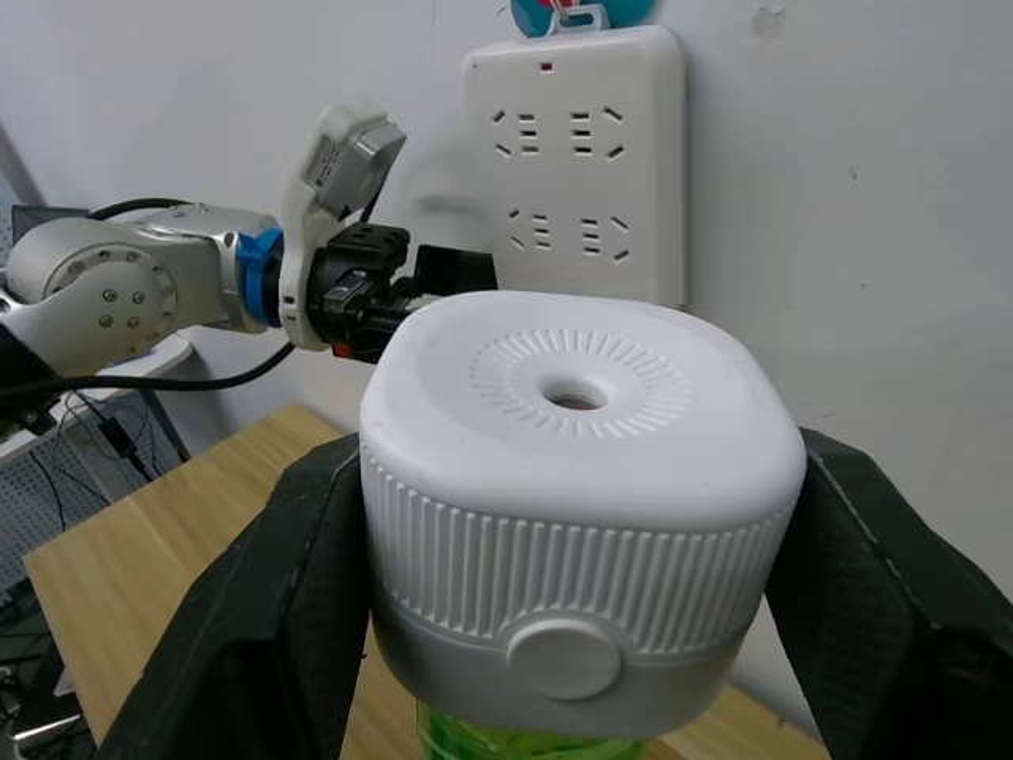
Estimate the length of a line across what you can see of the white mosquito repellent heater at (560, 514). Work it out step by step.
Physical size: about 4.8 cm
Opposite edges: (366, 497), (783, 534)
Apparent size = sqrt((783 - 366)^2 + (534 - 497)^2) = 419 px
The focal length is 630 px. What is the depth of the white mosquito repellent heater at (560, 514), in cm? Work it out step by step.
Distance from the camera = focal length * physical size / apparent size = 630 * 4.8 / 419 = 7.2 cm
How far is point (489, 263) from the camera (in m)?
0.318
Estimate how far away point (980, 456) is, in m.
0.213
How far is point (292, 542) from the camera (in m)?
0.066
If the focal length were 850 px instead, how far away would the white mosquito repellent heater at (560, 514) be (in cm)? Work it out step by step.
Distance from the camera = focal length * physical size / apparent size = 850 * 4.8 / 419 = 9.7 cm
